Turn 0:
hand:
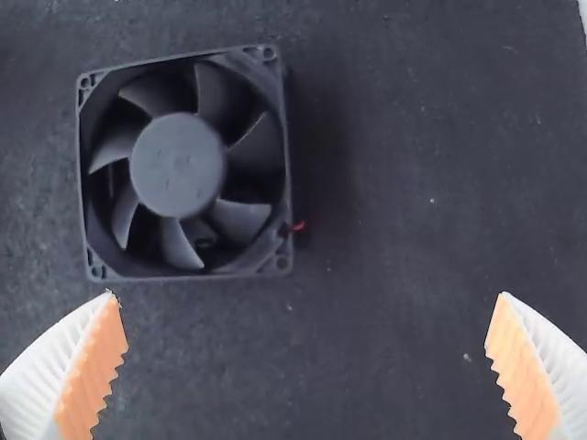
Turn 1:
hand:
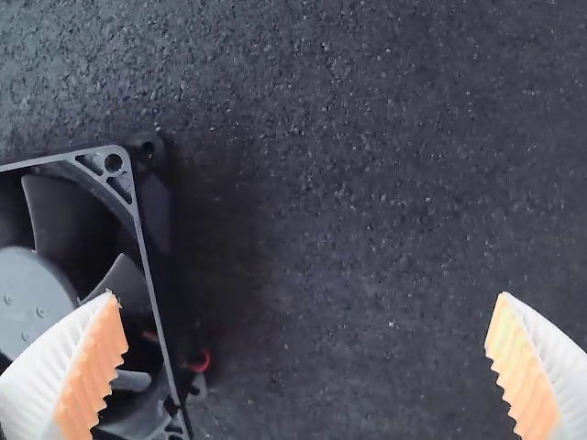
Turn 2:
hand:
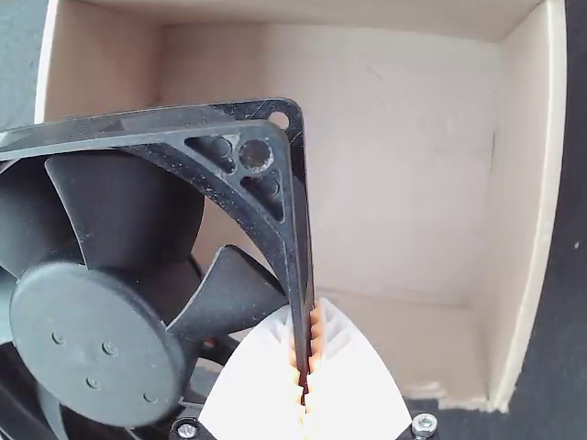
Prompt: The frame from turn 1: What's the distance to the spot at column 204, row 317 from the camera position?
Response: About 15.8 centimetres.

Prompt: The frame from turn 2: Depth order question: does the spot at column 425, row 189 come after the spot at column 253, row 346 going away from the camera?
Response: Yes.

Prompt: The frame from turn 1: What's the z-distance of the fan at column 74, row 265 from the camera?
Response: About 12.6 centimetres.

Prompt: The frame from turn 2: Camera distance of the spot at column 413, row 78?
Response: About 21.5 centimetres.

